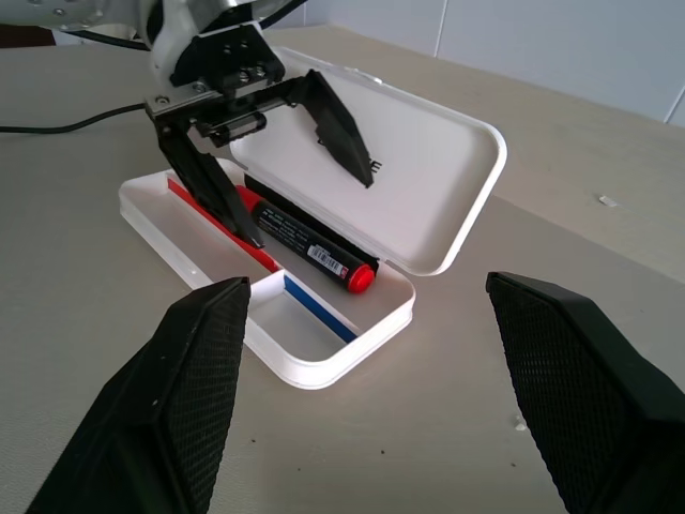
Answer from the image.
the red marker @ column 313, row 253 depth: 26.0cm.
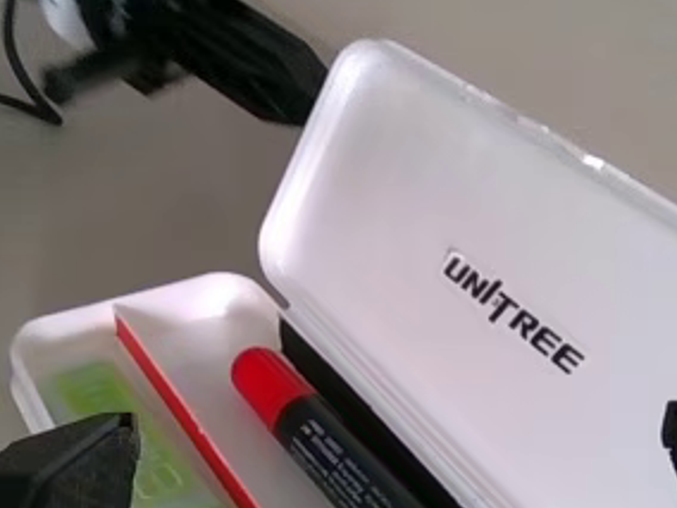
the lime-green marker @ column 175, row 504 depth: 26.3cm.
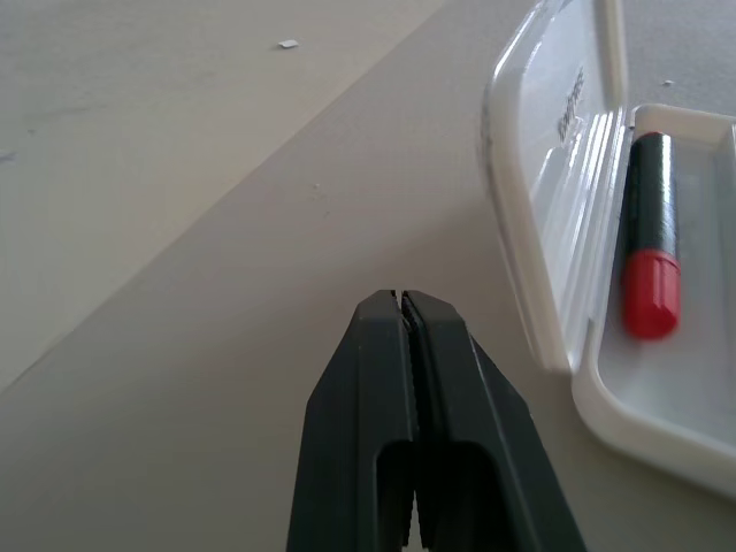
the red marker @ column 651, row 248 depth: 14.2cm.
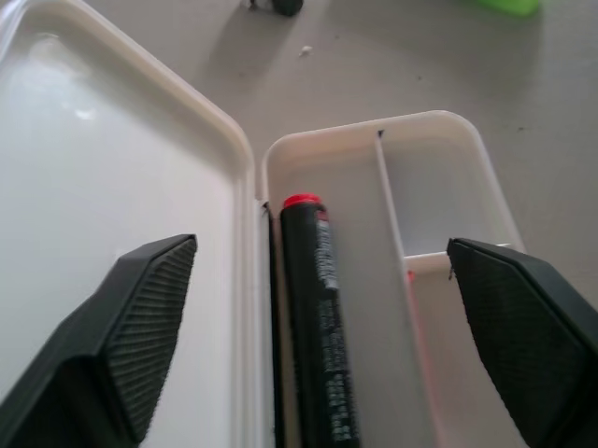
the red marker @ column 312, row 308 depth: 13.7cm.
